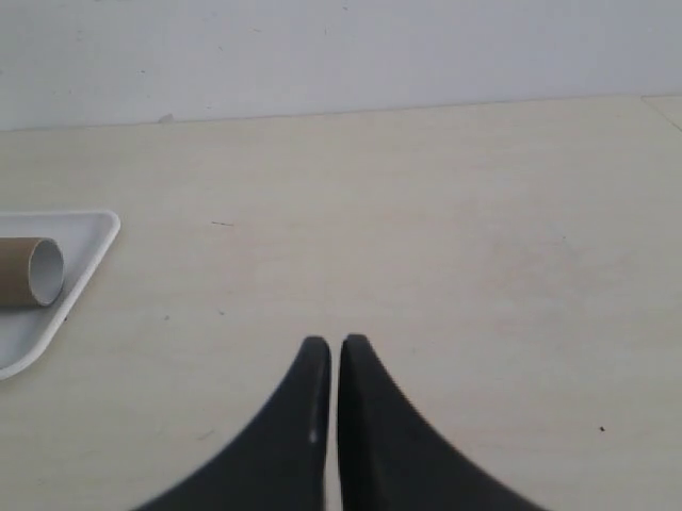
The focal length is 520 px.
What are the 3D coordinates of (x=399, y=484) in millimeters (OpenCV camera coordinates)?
(7, 30, 64)

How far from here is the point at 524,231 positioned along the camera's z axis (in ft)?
1.47

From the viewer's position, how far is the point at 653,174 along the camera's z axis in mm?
514

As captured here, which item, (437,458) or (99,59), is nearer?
(437,458)

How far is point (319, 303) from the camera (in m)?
0.39

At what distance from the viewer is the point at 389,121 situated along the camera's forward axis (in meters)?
0.66

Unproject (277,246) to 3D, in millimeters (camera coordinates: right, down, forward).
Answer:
(-53, 12, 453)

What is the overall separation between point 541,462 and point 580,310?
0.13 meters

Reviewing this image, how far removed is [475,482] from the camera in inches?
2.56

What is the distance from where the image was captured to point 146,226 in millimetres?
493

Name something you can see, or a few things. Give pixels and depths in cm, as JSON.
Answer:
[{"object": "tube", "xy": [27, 272], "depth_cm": 38.7}, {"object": "tray", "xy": [75, 272], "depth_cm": 43.7}]

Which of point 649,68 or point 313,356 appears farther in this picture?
point 649,68

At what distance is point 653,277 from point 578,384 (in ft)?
0.42

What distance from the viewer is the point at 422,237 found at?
450 mm

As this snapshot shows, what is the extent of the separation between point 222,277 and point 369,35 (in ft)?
1.19

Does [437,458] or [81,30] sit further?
[81,30]

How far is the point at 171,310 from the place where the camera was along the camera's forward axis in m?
0.40

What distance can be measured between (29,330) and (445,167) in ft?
1.32
